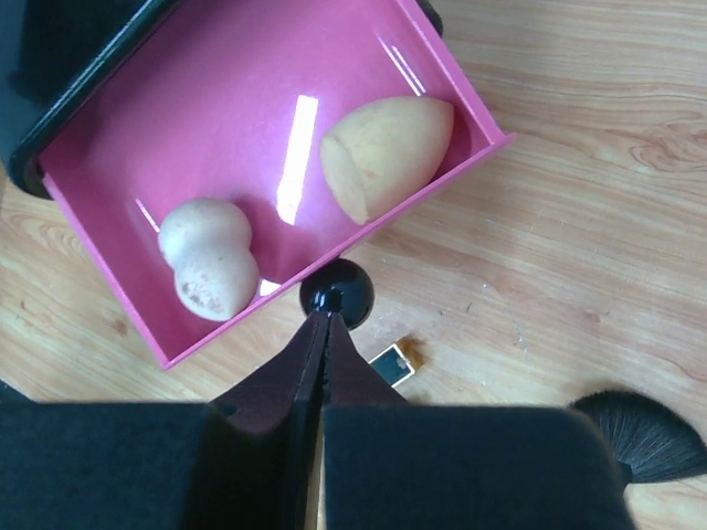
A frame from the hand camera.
Q1. depth of pixel 363,69
(in millimetres)
A1. 192 millimetres

Q2. Find which of pixel 662,472 and pixel 307,244 lies farther from the camera.
A2. Pixel 662,472

Q3. Which is nearest the camera out of pixel 212,364 and pixel 143,219?
A3. Pixel 143,219

